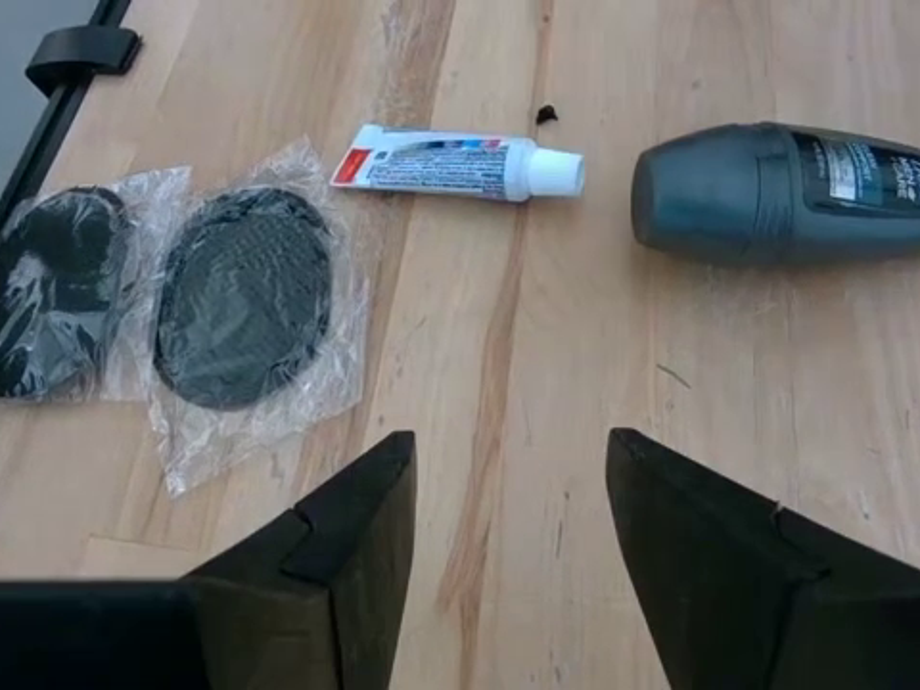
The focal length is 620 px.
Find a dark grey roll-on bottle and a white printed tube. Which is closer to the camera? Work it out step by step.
Dark grey roll-on bottle: pixel (767, 192), depth: about 18.9 cm
White printed tube: pixel (482, 165), depth: about 23.6 cm
Depths: 18.9 < 23.6
Closer to the camera: dark grey roll-on bottle
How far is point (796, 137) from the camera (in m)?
0.19
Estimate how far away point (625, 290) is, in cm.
22.5
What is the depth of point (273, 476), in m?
0.22
